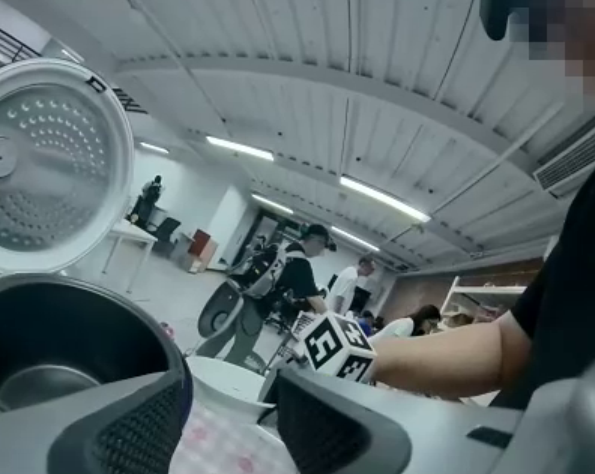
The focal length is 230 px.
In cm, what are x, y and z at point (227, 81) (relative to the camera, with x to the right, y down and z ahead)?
(-73.3, -193.8, 246.3)

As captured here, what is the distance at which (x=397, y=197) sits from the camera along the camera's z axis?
9.818 ft

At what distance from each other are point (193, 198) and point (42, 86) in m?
4.612

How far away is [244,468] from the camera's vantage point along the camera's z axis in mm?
313

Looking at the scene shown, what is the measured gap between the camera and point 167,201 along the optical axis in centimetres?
410.8

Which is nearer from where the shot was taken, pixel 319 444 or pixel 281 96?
pixel 319 444

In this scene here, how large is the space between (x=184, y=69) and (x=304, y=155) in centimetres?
216.2

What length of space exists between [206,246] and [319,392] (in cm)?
471.6

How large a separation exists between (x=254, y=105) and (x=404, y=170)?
2075 millimetres

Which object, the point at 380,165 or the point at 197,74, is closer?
the point at 197,74

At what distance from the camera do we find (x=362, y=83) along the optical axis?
6.099 ft

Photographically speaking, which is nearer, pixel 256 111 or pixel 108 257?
pixel 108 257

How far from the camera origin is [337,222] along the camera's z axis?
5.187 m

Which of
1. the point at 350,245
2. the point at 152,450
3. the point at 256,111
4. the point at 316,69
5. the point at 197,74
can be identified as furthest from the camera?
the point at 350,245

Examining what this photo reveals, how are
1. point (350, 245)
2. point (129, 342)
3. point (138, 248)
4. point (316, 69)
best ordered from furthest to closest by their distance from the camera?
point (350, 245) → point (138, 248) → point (316, 69) → point (129, 342)

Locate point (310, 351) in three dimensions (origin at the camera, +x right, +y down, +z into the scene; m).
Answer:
(0.023, 0.155, 0.296)

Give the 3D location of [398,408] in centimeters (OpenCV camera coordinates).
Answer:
(3.3, 4.8, 5.7)

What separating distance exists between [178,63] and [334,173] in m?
2.773

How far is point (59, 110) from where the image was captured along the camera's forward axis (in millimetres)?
150

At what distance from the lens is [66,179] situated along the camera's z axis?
192 mm

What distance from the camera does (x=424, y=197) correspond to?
10.668 ft

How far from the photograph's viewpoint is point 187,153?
13.687 feet

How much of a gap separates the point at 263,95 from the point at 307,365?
299.0cm
